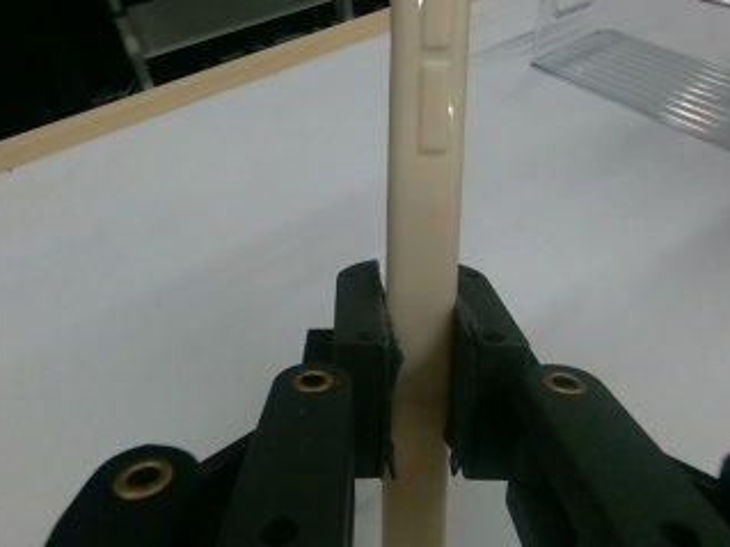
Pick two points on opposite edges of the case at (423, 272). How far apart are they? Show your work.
Actual size ~ 1.2 cm
Edge pixels: (388, 271), (457, 273)
Size in the image = sqrt((457 - 388)**2 + (273 - 271)**2) = 69 px
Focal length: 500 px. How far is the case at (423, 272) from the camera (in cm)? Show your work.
Distance = focal length * actual size / size in the image = 500 * 1.2 / 69 = 8.7 cm
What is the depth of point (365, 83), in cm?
37.6
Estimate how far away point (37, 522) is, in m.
0.175
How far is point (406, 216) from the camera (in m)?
0.085
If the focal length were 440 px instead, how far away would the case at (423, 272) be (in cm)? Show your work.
Distance = focal length * actual size / size in the image = 440 * 1.2 / 69 = 7.7 cm
